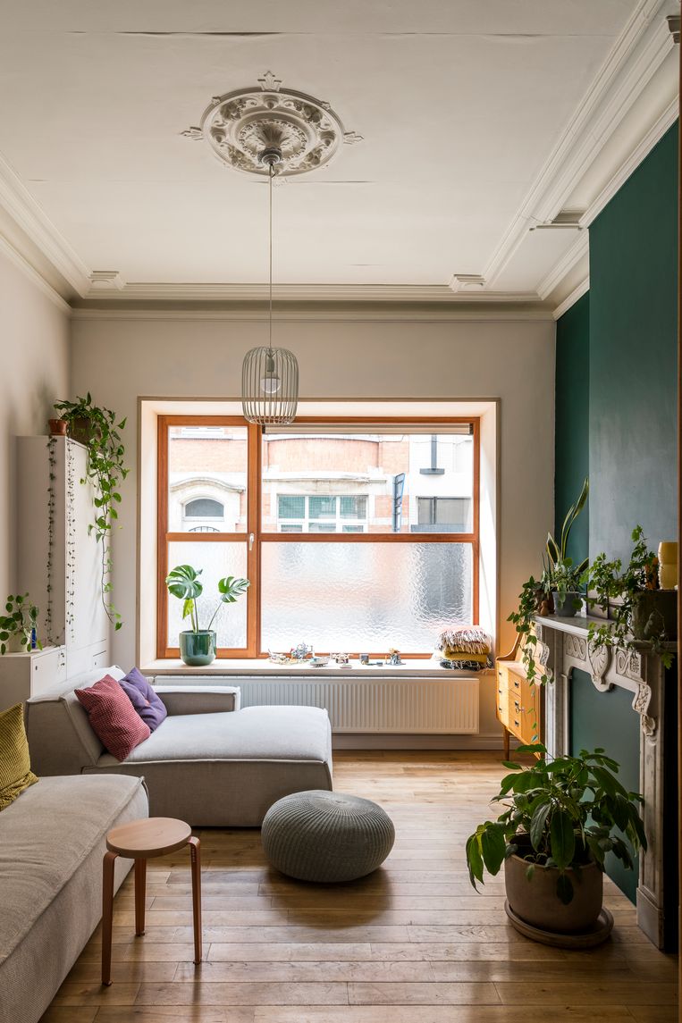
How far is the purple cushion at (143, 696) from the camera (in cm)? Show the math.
Opposite edges: (126, 674), (161, 723)
Actual size ≈ 33.7 cm
Apparent size = √((161 - 126)² + (723 - 674)²) = 60 px
Focal length ≈ 740 px
Depth = focal length · actual size / apparent size = 740 · 33.7 / 60 = 415.6 cm
